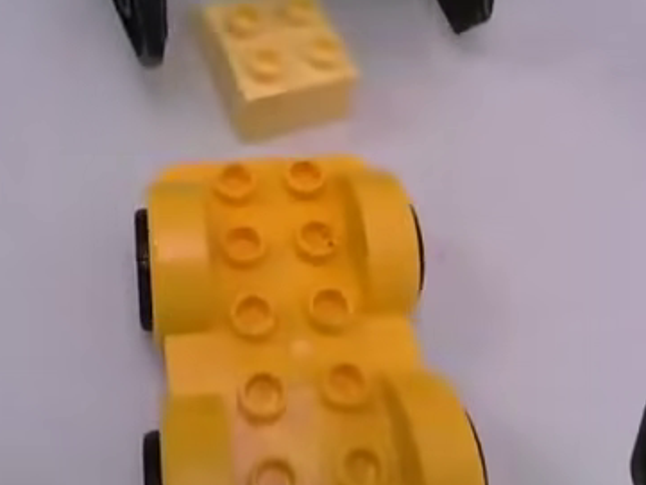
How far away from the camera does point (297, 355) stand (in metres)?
0.143

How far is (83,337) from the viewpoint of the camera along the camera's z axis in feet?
0.517

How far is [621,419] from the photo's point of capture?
171mm

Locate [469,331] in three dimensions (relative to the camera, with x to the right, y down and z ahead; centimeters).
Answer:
(3.5, 2.1, 17.5)

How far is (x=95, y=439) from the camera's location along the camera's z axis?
14.8 centimetres

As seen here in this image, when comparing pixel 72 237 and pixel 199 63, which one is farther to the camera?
pixel 199 63

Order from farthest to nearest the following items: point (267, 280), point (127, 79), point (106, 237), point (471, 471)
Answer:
point (127, 79) > point (106, 237) > point (267, 280) > point (471, 471)

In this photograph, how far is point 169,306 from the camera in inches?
5.46

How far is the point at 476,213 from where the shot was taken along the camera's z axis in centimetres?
19.2

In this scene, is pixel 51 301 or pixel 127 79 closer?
pixel 51 301

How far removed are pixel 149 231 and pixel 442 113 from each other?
4.09 inches

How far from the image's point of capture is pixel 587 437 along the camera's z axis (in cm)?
16.7

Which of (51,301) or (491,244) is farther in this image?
(491,244)

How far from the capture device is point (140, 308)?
15.3 cm

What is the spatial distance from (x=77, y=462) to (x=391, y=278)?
0.245 ft

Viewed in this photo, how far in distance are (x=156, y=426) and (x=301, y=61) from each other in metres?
0.097

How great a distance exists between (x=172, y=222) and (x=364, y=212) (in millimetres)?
40

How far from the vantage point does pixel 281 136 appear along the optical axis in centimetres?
19.3

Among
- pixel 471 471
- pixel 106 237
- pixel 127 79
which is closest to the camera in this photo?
pixel 471 471

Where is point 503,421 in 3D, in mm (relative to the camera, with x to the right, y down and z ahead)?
(41, 40, 166)

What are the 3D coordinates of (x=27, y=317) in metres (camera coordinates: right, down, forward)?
(-0.067, 0.017, 0.158)

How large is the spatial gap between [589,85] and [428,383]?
132mm

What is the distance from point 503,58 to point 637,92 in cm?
4.5
